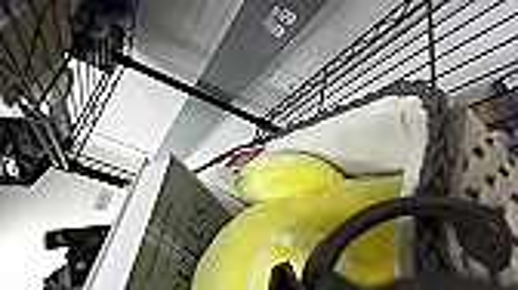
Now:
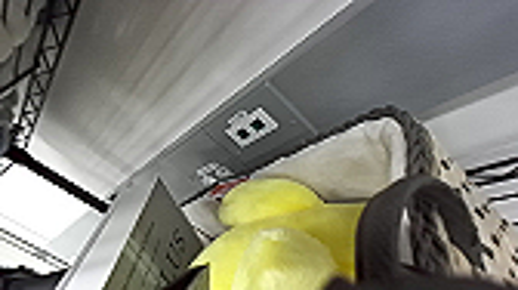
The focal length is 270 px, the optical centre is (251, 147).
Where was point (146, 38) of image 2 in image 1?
out of view
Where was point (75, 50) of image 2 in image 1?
out of view
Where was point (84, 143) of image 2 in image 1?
[169, 39]
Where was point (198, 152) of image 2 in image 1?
[262, 0]
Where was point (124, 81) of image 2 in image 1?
out of view
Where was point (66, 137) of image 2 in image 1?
[154, 39]
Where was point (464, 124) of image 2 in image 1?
out of view
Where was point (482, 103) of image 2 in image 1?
out of view
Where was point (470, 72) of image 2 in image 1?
out of view
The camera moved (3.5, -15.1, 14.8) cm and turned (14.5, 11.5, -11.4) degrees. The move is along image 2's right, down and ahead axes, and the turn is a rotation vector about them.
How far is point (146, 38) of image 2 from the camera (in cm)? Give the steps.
In image 1: out of view, so can't triangulate
Depth: about 34.7 cm
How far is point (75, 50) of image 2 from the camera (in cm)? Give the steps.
In image 1: out of view, so can't triangulate
Depth: about 40.1 cm
